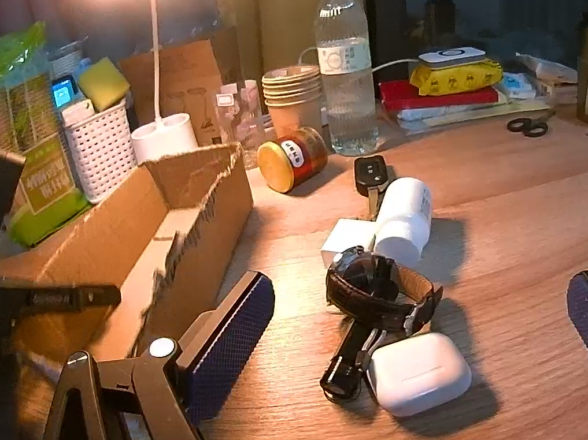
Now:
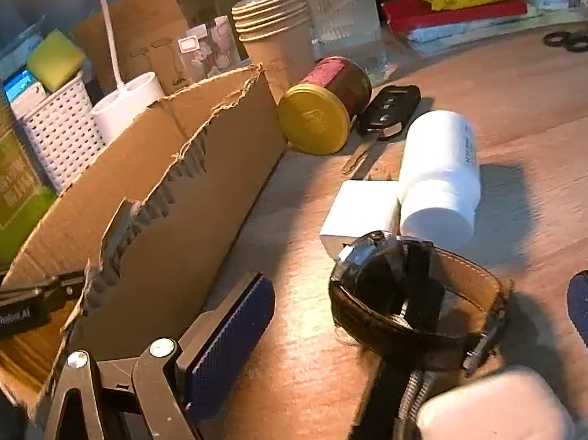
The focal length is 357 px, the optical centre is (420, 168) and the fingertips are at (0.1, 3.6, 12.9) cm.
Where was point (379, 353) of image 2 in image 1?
[353, 317]
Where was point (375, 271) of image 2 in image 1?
[356, 271]
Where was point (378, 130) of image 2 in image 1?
[363, 188]
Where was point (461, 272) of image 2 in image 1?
[410, 279]
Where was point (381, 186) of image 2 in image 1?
[364, 224]
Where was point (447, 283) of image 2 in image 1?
[401, 286]
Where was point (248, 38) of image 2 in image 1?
[273, 104]
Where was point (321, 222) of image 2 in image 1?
[321, 244]
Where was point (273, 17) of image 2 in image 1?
[295, 91]
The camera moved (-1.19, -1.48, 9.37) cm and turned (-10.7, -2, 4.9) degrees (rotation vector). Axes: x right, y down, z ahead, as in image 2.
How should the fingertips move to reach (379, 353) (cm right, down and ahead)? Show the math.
In image 1: (353, 317)
Lens distortion: significant, but it mostly cancels in the depth
With the camera's turn undone = (353, 317) rotated by (10.7, 2, -4.9) degrees = (379, 247)
Parallax in y = 247 - 353 = -106 px
Pixels from centre = 247 - 168 = 79 px
Depth = (focal length · move down - pixels from centre · move ahead) / parallax = (357 · (-1.48) - 79 · 9.37) / (-106) = (-528.36 - 740.23) / (-106) = -1268.59 / (-106) = 12.0 cm
Right of the camera ≈ -1.5 cm
Down from the camera ≈ 6.9 cm
Offset = (right, down, depth) - fingertips = (-1.5, 6.9, 12.0) - (0.1, 3.6, 12.9) = (-1.6, 3.3, -0.9) cm
Between the fingers? no
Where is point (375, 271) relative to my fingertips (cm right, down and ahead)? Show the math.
In image 1: (356, 271)
Lens distortion: small
With the camera's turn undone = (356, 271) rotated by (10.7, 2, -4.9) degrees = (377, 206)
Parallax in y = 206 - 271 = -65 px
Pixels from centre = 206 - 168 = 38 px
Depth = (focal length · move down - pixels from centre · move ahead) / parallax = (357 · (-1.48) - 38 · 9.37) / (-65) = (-528.36 - 356.06) / (-65) = -884.42 / (-65) = 13.6 cm
Right of the camera ≈ -1.8 cm
Down from the camera ≈ 4.1 cm
Offset = (right, down, depth) - fingertips = (-1.8, 4.1, 13.6) - (0.1, 3.6, 12.9) = (-1.9, 0.5, 0.7) cm
Between the fingers? maybe
